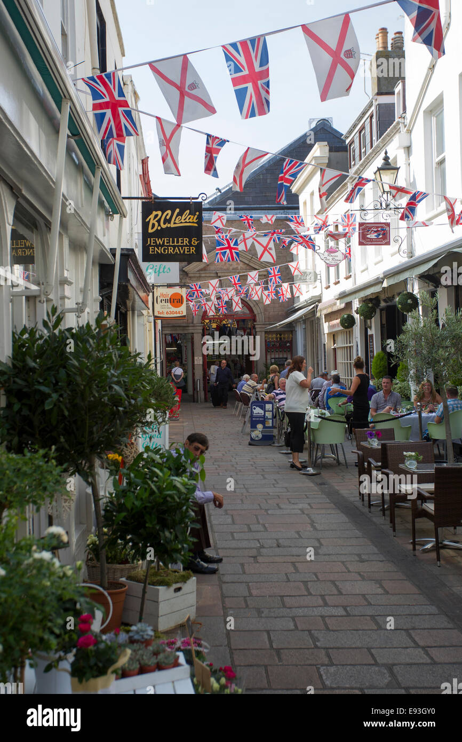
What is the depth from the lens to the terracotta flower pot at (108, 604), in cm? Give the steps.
Opposite edges: (108, 581), (108, 632)
Physical size across the view ≈ 31.1 cm
Size in pixels = 632 − 581 = 51 px
Focal length ≈ 640 px
Distance = focal length × physical size / size in pixels = 640 × 31.1 / 51 = 390.3 cm
